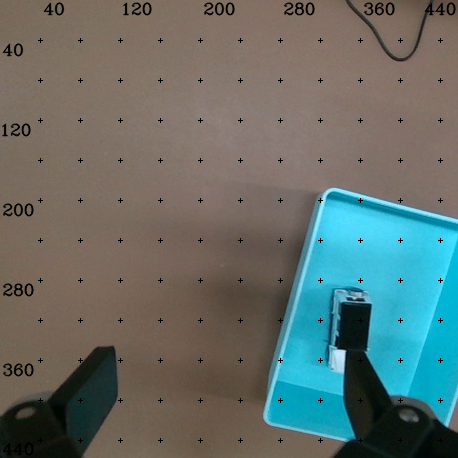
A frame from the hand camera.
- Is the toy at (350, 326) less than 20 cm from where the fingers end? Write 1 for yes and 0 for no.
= 0
